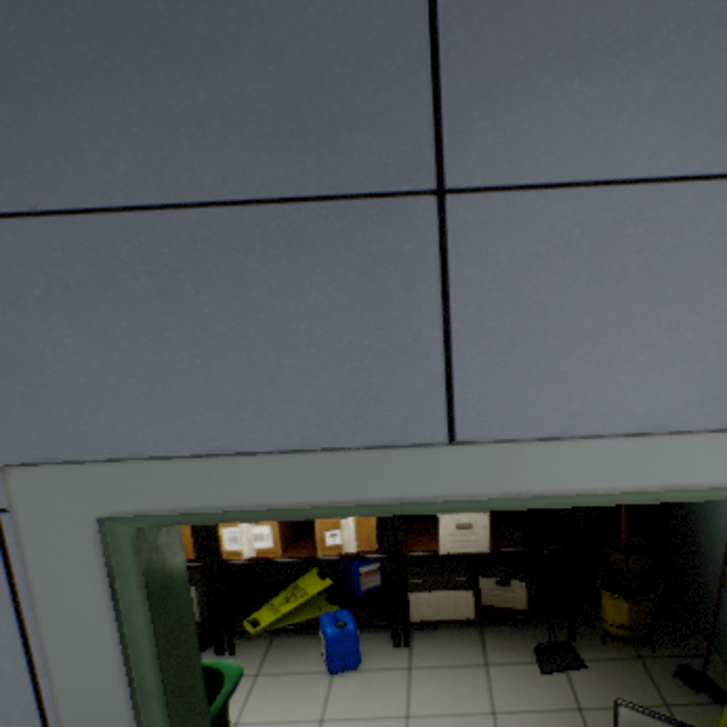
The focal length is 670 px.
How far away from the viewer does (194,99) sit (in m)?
1.12

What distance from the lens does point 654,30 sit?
1.04 meters

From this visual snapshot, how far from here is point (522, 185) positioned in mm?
1083

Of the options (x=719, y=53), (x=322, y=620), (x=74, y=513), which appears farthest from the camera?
(x=322, y=620)

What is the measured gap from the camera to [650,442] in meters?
1.09

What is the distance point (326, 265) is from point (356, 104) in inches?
9.5

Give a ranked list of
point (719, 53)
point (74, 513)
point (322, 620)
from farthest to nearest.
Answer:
1. point (322, 620)
2. point (74, 513)
3. point (719, 53)

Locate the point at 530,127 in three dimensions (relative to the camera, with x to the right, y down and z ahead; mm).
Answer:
(261, -354, 1072)

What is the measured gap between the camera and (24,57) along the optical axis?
44.7 inches

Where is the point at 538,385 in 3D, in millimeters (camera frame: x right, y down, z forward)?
(299, 42, 1117)

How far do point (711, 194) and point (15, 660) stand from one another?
4.85ft

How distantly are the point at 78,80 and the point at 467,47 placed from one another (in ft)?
1.92

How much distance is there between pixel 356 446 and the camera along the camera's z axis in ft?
3.81

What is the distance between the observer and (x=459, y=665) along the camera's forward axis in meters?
4.11

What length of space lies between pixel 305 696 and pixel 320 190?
3674mm

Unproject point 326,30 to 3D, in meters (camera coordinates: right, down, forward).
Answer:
(-0.05, -0.48, 1.09)

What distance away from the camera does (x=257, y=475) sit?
1159 mm

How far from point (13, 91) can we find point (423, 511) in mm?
913

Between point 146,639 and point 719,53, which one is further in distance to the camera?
point 146,639

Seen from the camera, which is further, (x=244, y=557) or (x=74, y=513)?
(x=244, y=557)

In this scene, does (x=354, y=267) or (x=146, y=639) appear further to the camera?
(x=146, y=639)

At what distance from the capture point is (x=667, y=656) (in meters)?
3.96

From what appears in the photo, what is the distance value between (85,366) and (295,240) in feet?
1.36
